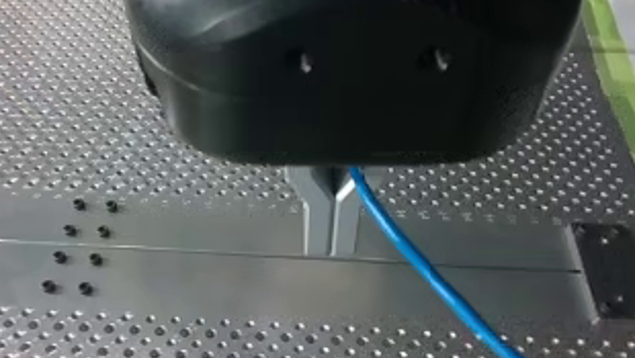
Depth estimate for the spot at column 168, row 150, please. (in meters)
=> around 0.617 meters
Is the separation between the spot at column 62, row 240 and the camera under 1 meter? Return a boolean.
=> true
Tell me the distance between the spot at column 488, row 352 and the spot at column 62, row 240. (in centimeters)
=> around 36.8 centimeters
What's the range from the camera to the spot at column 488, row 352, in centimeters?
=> around 48.4 centimeters
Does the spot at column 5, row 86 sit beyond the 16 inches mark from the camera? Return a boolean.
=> true
